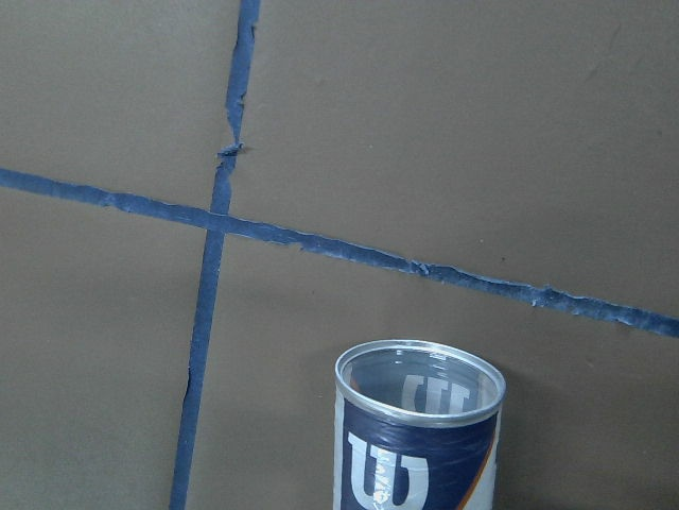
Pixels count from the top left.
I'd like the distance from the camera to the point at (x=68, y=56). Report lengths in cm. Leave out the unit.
26

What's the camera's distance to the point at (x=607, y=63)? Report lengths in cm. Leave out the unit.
22

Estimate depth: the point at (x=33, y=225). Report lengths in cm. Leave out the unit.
28

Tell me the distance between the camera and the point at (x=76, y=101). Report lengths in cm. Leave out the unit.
26

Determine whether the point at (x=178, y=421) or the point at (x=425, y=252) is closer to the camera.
point at (x=425, y=252)

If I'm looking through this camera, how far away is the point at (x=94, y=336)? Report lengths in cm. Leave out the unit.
29

